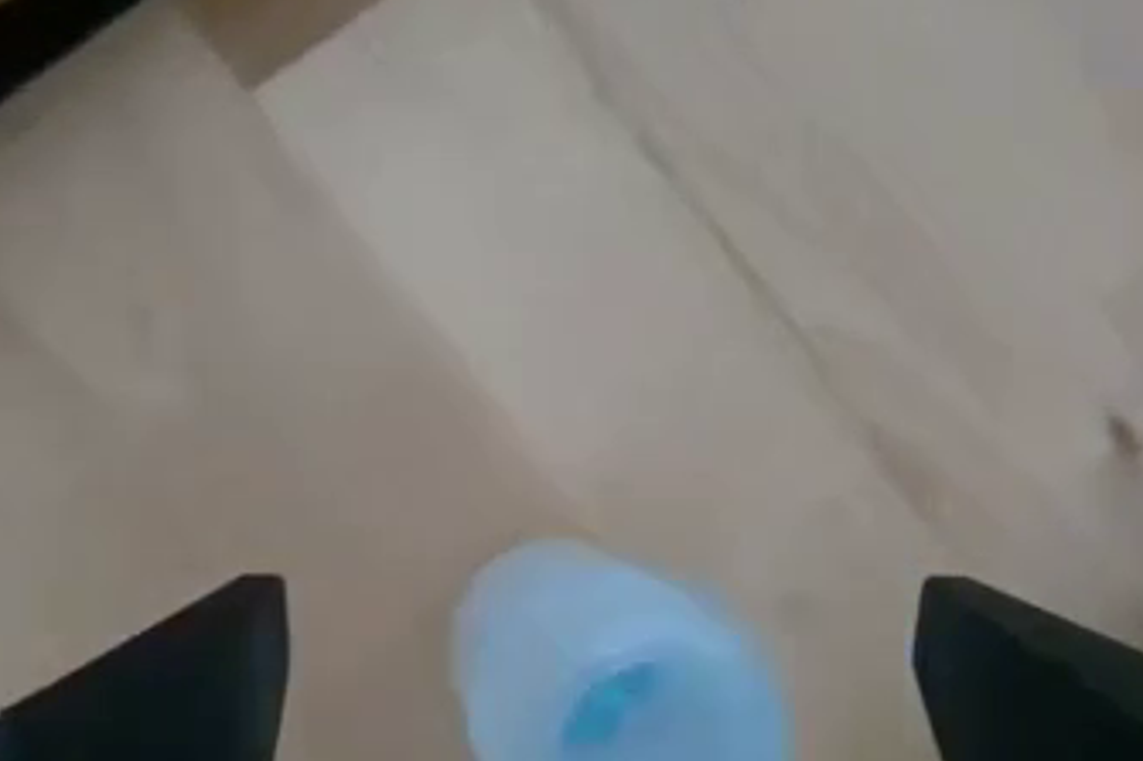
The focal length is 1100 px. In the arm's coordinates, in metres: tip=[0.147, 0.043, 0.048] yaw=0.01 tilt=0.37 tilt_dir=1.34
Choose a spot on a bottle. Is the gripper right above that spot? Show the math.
Bottle: pixel (615, 687)
Spot straight below the gripper: (609, 592)
Gap right in the image: about 0.000 m
Gap up in the image: about -0.010 m
Image right, in the arm's axes = (cos(yaw), sin(yaw)) = (cos(0.01), sin(0.01)) = (1.000, 0.010)
Image up, in the arm's axes = (-sin(yaw), cos(yaw)) = (-0.010, 1.000)
Move = gap right * image right + gap up * image up = 0.000 * (1.000, 0.010) + (-0.010) * (-0.010, 1.000) = (0.000, -0.010) m
Goal = tip + move = (0.147, 0.043) + (0.000, -0.010) = (0.147, 0.033) m
Length of the move = sqrt(0.000^2 + (-0.010)^2) = 0.010 m
Lined up (within 0.02 m)? 0.010 < 0.02, so yes
